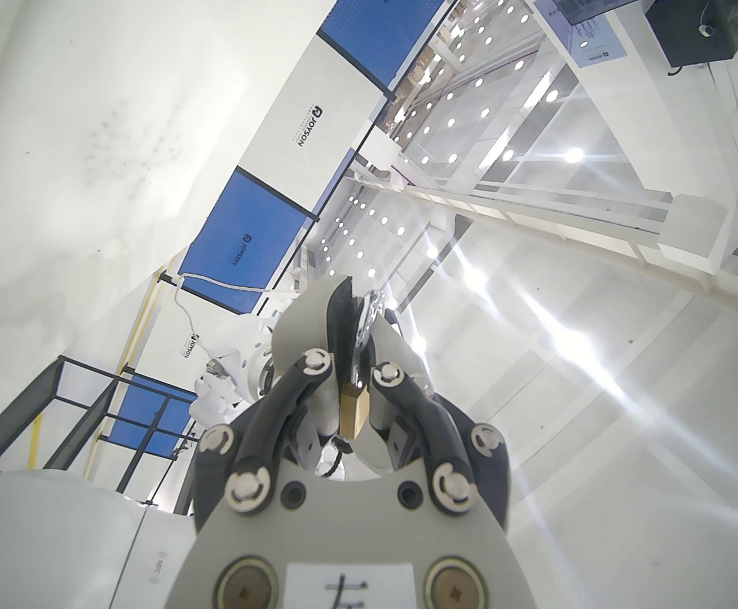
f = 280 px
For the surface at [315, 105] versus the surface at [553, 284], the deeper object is the surface at [553, 284].
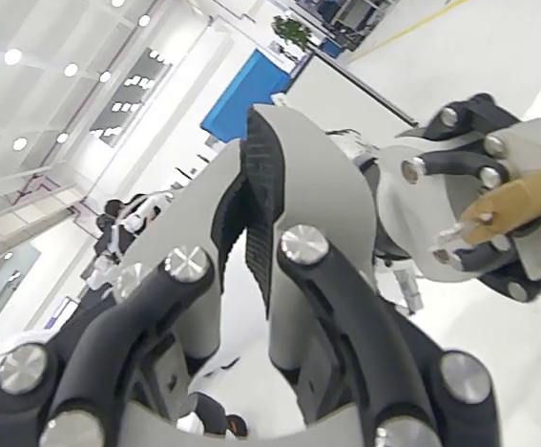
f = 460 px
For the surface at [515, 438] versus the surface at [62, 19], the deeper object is the surface at [62, 19].
